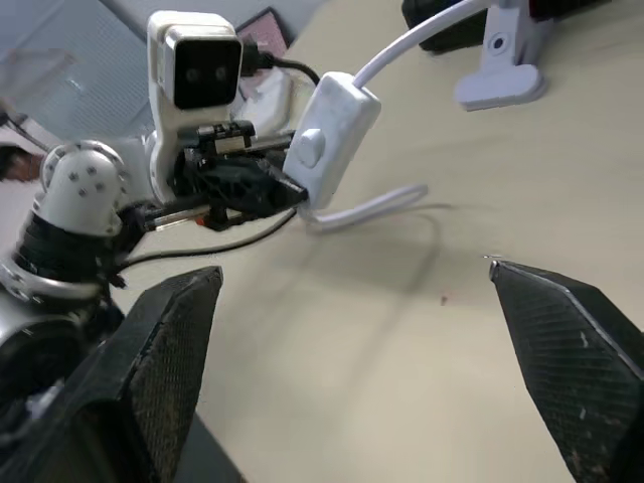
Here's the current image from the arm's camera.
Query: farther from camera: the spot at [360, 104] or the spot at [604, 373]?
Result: the spot at [360, 104]
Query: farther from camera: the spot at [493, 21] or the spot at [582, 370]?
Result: the spot at [493, 21]
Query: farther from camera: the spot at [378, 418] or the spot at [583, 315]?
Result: the spot at [378, 418]
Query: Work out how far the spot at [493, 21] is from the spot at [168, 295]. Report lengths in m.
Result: 0.362 meters
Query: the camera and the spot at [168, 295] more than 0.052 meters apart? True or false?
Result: true
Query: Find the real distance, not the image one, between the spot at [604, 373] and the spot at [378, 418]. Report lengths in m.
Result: 0.187 meters
